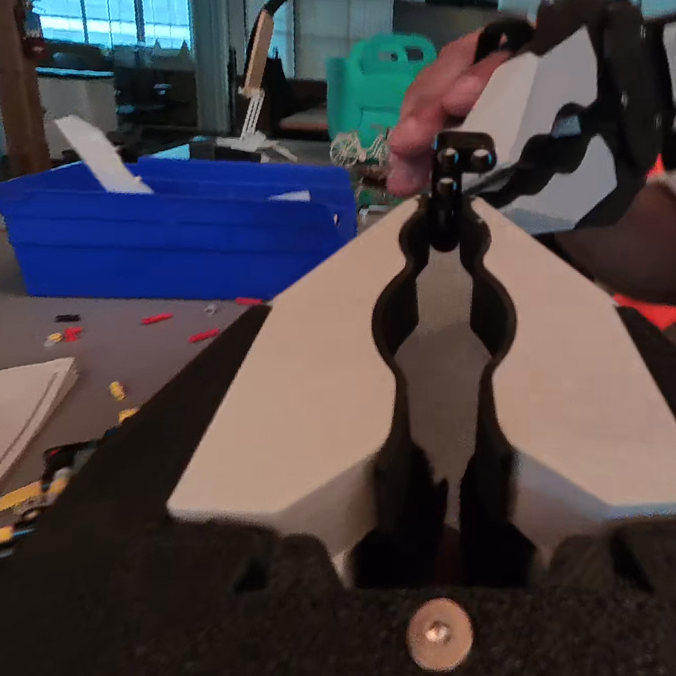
Q1. Which of the spot at (122, 185) and the spot at (575, 512) is at the front, depth-wise? Use a full sentence.
A1. Between the spot at (122, 185) and the spot at (575, 512), the one that comes first in depth is the spot at (575, 512).

Q2. Is the spot at (538, 492) more remote from the camera than the spot at (191, 316)?
A2. Nope

Q3. By how much does the camera's distance to the spot at (282, 217) exceed its distance to the spot at (51, 497)? A rough figure will do. Use a full sentence.
A3. Taking the spot at (51, 497) as the reference, the spot at (282, 217) is farther away by 0.22 m.

Q4. the depth at the spot at (562, 378)? A rough figure will do. Use a full sentence.
A4. The range from the camera to the spot at (562, 378) is 0.08 m.

